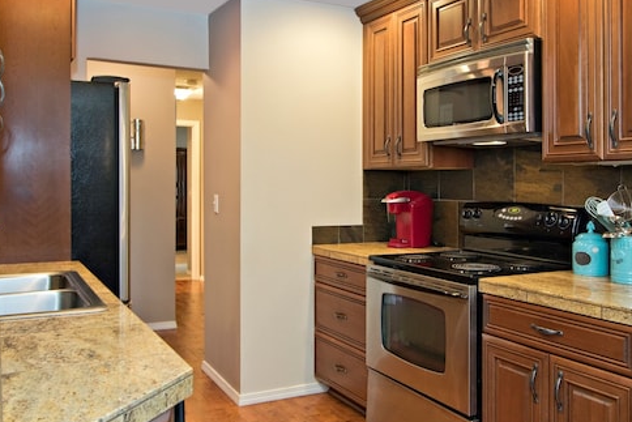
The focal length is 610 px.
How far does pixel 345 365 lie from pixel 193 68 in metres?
2.05

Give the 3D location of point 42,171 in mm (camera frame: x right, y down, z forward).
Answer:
(-1209, -174, 2759)

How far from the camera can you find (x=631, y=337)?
5.76ft

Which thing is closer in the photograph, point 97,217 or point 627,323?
point 627,323

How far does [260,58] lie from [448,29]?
3.56 feet

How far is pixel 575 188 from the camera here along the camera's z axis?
107 inches

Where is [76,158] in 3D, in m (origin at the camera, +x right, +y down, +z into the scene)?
(-1.25, -0.27, 3.24)

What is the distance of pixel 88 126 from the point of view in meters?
3.27

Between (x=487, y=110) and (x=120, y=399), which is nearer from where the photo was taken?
(x=120, y=399)

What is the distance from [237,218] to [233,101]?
2.24 feet

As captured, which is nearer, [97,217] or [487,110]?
[487,110]

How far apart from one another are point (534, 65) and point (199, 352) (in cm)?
317

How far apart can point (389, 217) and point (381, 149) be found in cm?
50

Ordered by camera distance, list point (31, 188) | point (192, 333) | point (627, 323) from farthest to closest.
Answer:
point (192, 333) → point (31, 188) → point (627, 323)

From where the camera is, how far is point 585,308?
1.88 m

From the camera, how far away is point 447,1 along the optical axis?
2.99 m

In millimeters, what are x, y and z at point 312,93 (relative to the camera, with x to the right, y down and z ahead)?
(-18, -694, 3605)

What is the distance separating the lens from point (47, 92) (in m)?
2.73

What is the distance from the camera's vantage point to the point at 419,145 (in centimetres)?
327

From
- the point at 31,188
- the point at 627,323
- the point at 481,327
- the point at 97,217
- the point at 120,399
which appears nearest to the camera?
the point at 120,399

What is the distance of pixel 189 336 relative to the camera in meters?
5.08

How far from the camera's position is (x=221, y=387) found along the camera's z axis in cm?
374

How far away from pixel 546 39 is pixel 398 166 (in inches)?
46.9
